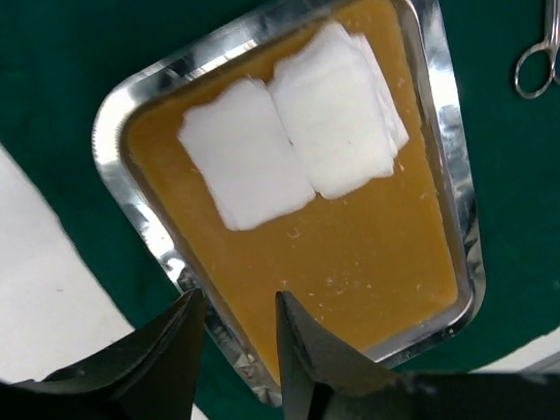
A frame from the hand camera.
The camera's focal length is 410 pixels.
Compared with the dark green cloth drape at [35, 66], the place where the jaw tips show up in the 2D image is lower.
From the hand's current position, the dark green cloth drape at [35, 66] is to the left.
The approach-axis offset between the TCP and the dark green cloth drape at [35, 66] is 100 millimetres.
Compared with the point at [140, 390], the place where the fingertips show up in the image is higher.
